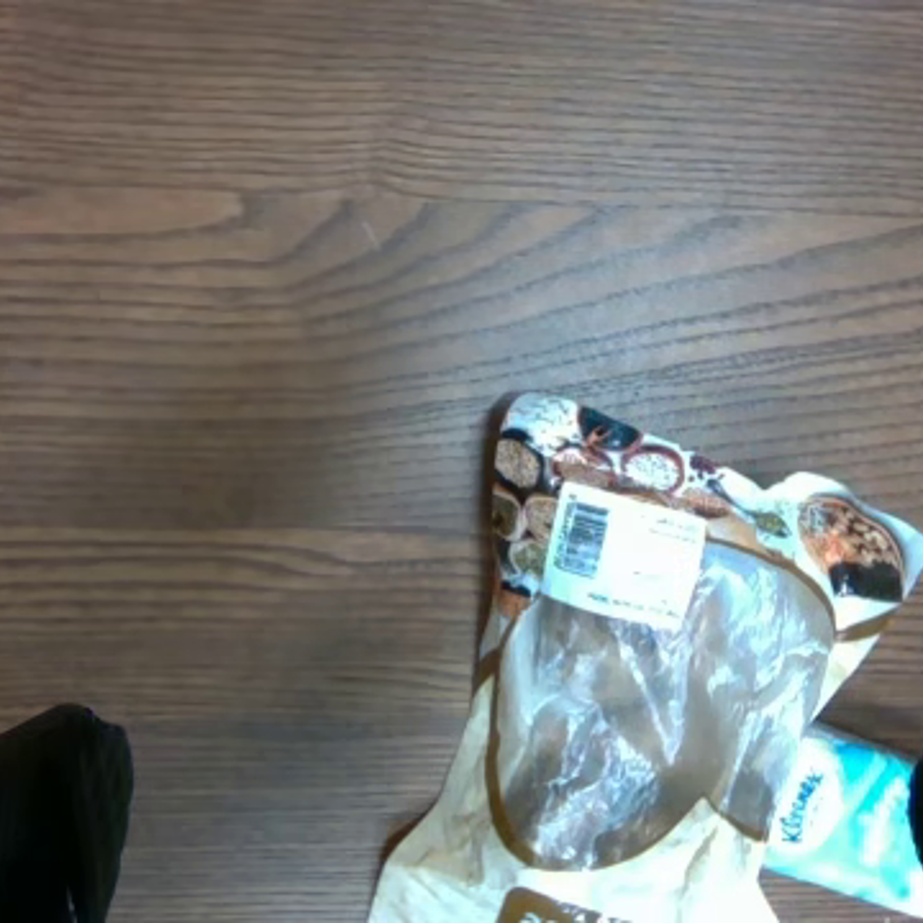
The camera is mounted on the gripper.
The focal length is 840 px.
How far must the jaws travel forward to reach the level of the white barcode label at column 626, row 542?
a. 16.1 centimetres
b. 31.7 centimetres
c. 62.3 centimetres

a

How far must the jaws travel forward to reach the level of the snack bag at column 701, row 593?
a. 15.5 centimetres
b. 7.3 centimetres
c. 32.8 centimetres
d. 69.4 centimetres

a

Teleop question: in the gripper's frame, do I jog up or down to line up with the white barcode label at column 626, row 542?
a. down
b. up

a

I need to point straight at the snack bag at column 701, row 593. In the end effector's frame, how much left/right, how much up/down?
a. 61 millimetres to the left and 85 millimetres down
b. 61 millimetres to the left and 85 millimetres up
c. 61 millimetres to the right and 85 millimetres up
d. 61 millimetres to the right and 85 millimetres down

d

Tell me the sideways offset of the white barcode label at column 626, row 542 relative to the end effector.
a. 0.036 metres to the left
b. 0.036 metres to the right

b

